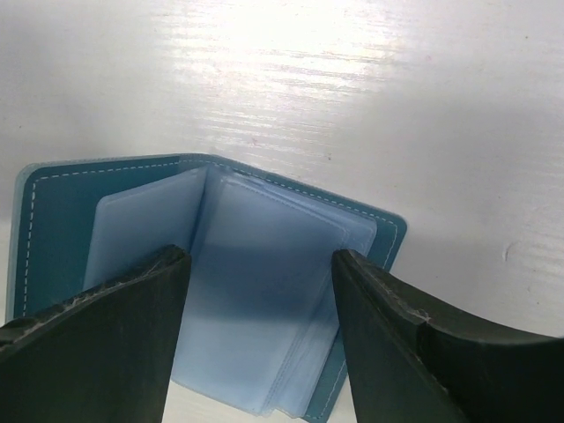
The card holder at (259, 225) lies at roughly 16cm from the camera.
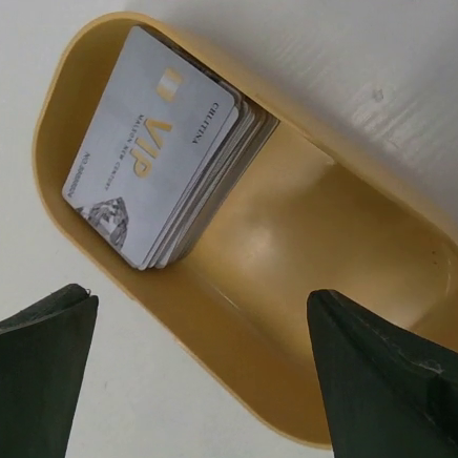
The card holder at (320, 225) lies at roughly 19cm from the camera.
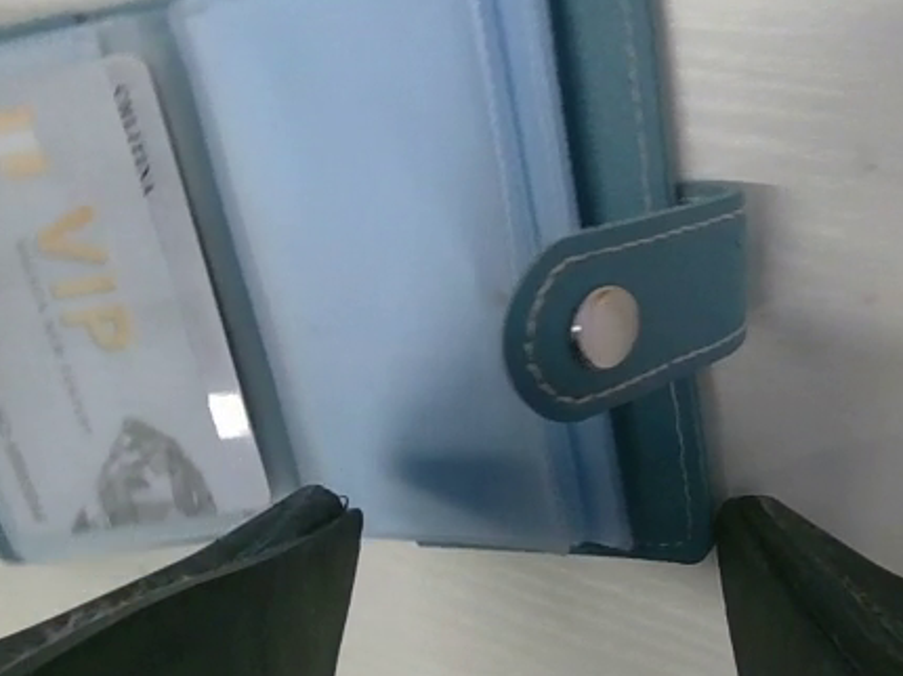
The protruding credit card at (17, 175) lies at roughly 16cm from the camera.
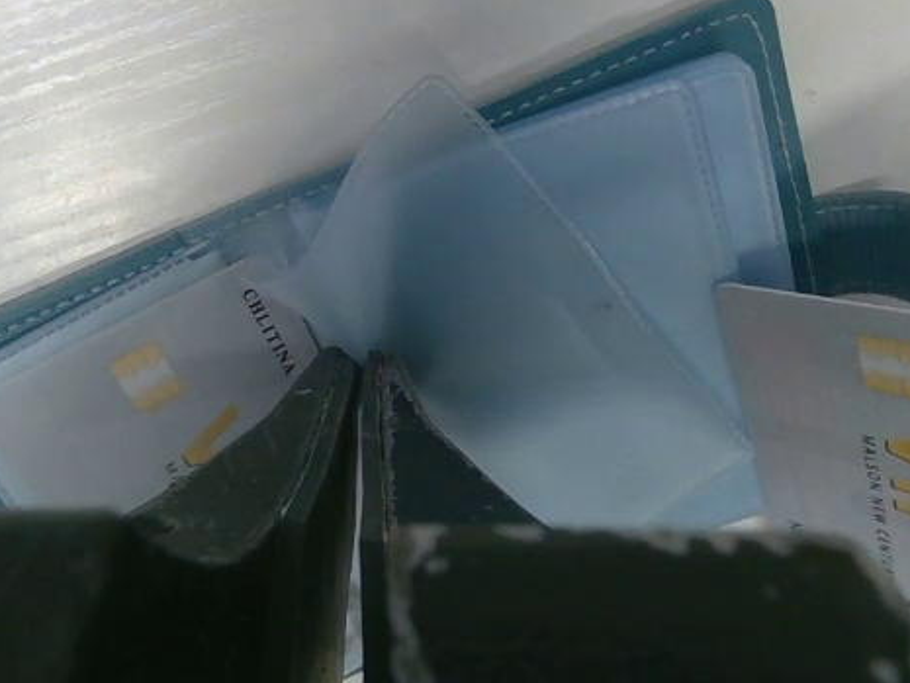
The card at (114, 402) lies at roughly 14cm from the camera.
